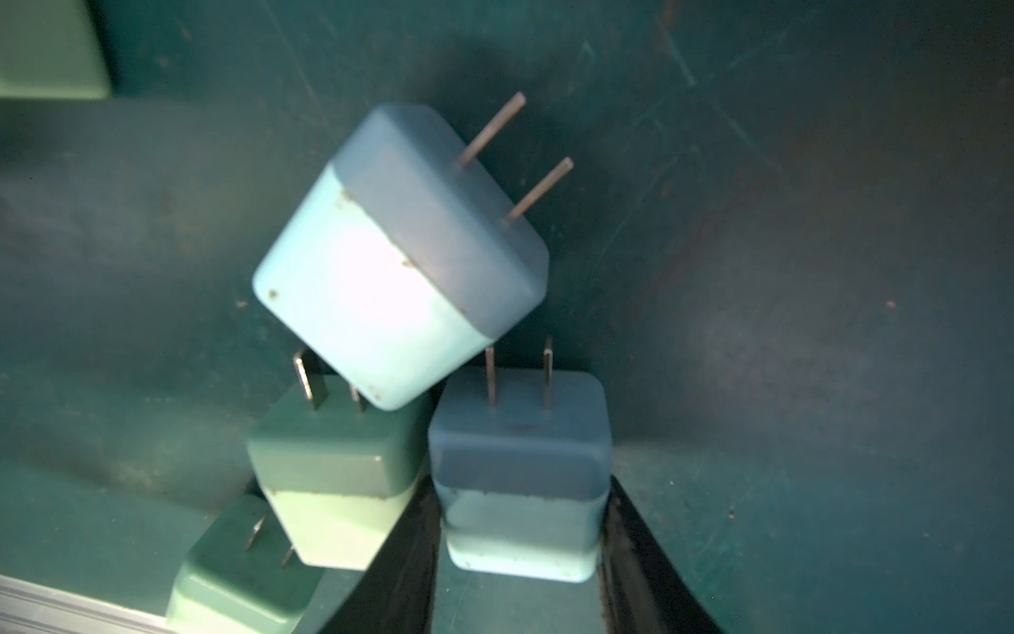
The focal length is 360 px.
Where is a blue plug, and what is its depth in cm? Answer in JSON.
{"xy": [521, 478], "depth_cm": 7.8}
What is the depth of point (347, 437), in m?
0.083
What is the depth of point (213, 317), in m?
0.105
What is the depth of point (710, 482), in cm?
10.8
